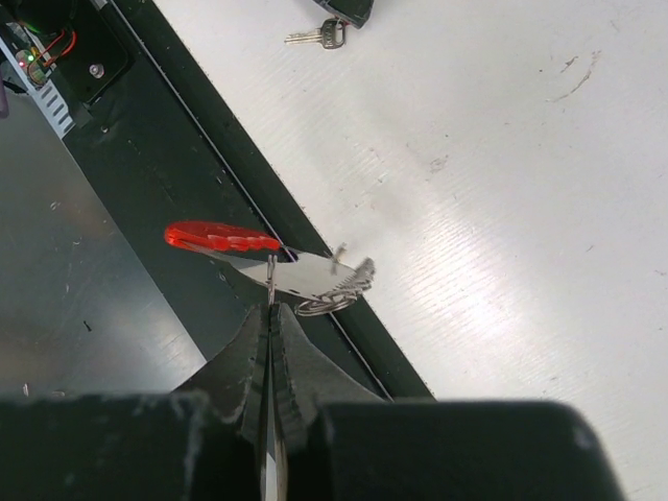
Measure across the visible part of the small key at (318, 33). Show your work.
Actual size ≈ 4.2 cm
Edges: (295, 33), (344, 33)
Size in pixels = 344 - 295 = 49 px
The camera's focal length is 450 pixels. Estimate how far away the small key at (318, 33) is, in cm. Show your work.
Distance from the camera = focal length · actual size / size in pixels = 450 · 4.2 / 49 = 38.6 cm
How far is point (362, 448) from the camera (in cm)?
3.1
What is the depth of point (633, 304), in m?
0.342
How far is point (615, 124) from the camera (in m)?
0.334
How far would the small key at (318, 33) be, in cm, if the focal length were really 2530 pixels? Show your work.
Distance from the camera = focal length · actual size / size in pixels = 2530 · 4.2 / 49 = 216.9 cm
